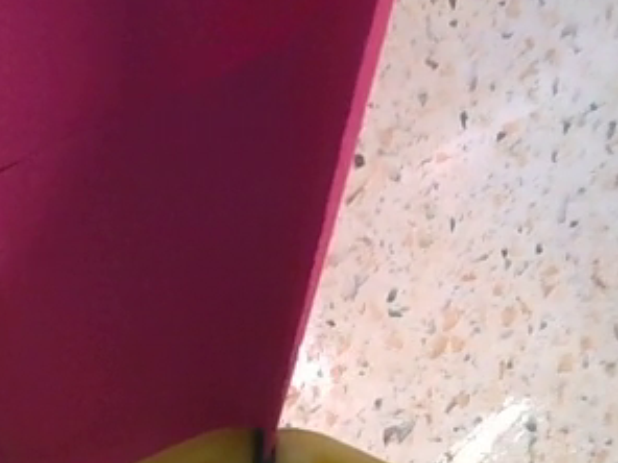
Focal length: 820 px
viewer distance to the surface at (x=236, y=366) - 11 cm.
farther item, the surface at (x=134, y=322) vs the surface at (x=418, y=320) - The surface at (x=418, y=320).
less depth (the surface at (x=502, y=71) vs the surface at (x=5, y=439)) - The surface at (x=5, y=439).
